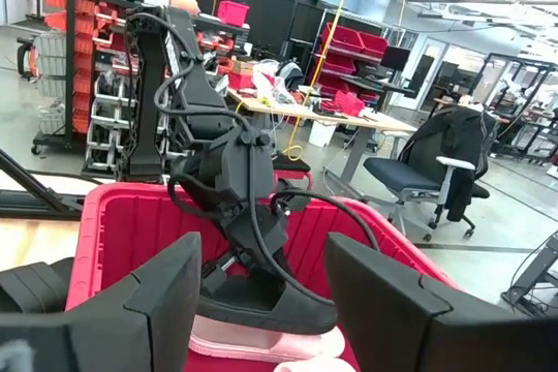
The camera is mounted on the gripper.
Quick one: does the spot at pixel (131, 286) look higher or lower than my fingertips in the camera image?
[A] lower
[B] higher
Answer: A
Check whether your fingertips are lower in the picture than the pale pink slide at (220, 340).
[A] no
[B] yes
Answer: A
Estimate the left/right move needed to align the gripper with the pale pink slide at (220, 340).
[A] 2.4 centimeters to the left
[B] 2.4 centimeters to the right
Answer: A
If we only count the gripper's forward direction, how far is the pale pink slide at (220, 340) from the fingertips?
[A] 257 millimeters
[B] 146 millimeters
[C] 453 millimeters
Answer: A
